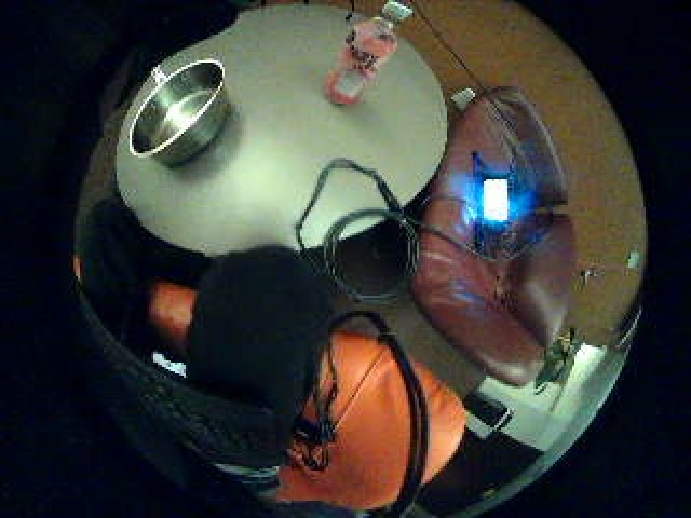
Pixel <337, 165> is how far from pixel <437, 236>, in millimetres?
Roughly 221 millimetres.
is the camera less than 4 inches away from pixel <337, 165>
No.
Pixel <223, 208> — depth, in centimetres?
Roughly 19.7 centimetres.
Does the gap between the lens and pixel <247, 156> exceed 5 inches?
Yes.
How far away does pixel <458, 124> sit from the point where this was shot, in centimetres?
Roughly 32.9 centimetres.
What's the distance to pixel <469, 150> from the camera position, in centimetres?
Roughly 32.3 centimetres.
